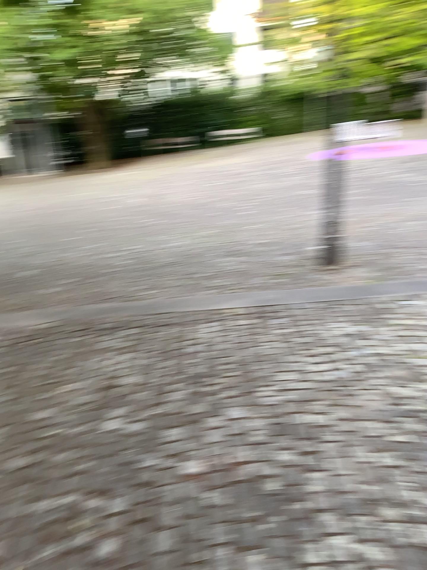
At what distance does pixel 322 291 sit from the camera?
13.7 feet

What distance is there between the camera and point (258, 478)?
6.66 feet

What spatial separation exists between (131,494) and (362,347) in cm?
176

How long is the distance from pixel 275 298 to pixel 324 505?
240cm

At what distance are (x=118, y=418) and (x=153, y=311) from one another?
1577mm

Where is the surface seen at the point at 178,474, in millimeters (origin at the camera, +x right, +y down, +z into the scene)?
(-161, 842, 2092)

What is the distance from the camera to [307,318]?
363 cm

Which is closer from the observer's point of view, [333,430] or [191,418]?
[333,430]

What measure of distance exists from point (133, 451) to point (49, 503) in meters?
0.43

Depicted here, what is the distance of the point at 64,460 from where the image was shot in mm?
2227

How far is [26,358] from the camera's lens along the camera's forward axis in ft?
10.8

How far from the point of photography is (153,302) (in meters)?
4.28

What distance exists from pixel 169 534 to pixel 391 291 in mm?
2887

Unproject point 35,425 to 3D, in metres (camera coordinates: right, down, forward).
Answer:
(-0.95, 0.76, 2.52)

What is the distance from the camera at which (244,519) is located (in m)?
1.82

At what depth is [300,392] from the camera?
2658 millimetres

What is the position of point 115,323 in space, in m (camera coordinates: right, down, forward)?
(-0.80, 0.32, 3.84)

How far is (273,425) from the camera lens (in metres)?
2.39

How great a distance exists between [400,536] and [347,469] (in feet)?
1.23
